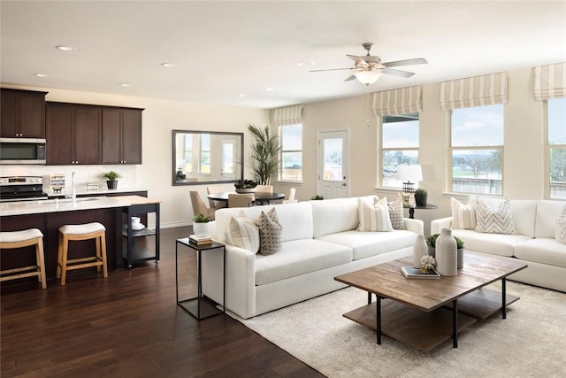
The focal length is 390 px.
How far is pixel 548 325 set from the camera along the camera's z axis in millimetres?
3234

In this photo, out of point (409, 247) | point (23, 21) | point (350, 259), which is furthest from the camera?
point (409, 247)

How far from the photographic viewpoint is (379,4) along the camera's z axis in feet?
9.98

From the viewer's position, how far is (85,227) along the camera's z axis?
176 inches

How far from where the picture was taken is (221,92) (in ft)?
22.8

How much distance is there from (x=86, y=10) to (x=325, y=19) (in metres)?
1.97

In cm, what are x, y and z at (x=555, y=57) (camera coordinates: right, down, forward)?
(328, -157, 464)

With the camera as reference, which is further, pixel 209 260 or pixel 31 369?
pixel 209 260

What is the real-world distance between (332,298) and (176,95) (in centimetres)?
509

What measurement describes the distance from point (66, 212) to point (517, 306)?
495 centimetres

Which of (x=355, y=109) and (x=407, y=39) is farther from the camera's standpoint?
(x=355, y=109)

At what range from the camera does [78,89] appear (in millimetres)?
6762

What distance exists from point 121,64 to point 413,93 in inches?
178

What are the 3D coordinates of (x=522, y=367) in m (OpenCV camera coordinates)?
(1.60, 1.20, 2.58)

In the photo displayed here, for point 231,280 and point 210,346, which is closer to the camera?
point 210,346

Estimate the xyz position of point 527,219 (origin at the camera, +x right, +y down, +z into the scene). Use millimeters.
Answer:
(3048, 375, 4812)

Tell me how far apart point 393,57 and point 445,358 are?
335 centimetres

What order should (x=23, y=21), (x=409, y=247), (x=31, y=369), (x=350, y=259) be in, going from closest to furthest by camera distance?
(x=31, y=369) → (x=23, y=21) → (x=350, y=259) → (x=409, y=247)

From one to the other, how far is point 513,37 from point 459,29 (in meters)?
0.69

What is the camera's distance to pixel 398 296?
108 inches

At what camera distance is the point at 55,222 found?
179 inches

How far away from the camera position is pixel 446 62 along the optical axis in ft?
15.9

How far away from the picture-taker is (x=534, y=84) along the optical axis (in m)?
5.11
